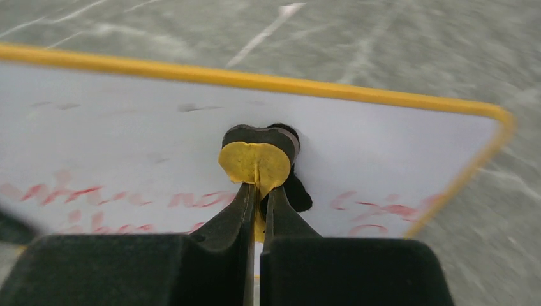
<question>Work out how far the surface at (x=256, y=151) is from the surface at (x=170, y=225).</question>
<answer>About 10.4 cm, straight-line.</answer>
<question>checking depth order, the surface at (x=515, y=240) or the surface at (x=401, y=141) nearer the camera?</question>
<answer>The surface at (x=401, y=141) is closest.</answer>
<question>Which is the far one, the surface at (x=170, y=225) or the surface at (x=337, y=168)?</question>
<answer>The farther one is the surface at (x=170, y=225).</answer>
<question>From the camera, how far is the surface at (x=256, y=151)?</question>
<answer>About 12.6 cm.</answer>
